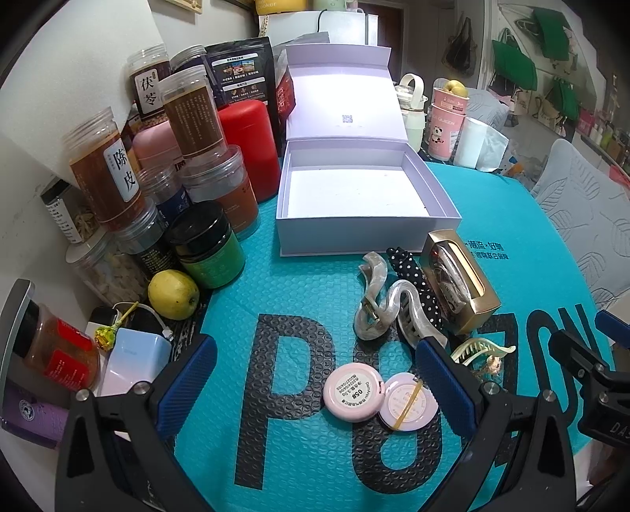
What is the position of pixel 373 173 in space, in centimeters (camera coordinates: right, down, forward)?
(10.7, -16.9, 40.6)

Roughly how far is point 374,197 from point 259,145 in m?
0.19

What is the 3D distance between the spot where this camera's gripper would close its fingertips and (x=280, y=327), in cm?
11.1

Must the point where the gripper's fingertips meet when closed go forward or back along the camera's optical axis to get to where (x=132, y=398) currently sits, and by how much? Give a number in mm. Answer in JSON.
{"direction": "back", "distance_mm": 76}

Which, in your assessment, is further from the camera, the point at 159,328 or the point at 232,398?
the point at 159,328

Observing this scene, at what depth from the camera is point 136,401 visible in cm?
5.4

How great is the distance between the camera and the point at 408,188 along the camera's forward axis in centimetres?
37.8

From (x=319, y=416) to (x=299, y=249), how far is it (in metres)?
0.18

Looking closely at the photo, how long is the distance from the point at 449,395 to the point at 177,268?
0.28 meters

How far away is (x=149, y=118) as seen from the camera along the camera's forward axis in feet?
0.72

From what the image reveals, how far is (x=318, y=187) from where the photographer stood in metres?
0.38

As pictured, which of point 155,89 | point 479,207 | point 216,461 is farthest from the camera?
point 479,207

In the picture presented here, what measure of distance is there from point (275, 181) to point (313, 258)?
0.15 metres

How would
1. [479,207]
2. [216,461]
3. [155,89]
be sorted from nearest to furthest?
[216,461]
[155,89]
[479,207]

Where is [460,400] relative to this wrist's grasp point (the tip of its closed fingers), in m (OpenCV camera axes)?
(0.050, 0.011, -0.068)

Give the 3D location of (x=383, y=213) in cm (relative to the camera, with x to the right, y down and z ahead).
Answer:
(10.2, -7.8, 33.6)

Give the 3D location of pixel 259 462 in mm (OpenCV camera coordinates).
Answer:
(-45, 162, 148)

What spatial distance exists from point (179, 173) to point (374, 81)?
42.2cm

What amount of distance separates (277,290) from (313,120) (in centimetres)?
31.9

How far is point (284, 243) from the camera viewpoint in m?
0.28

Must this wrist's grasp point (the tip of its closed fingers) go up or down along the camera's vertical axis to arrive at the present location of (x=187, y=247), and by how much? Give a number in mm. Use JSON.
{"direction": "up", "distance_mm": 53}

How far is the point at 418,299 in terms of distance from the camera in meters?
0.21

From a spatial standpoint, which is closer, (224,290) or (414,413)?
(414,413)

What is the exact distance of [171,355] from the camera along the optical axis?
0.21 metres

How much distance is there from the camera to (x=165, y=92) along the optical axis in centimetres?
17.0

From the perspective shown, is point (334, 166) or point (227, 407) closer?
point (227, 407)

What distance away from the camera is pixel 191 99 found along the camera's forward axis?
186mm
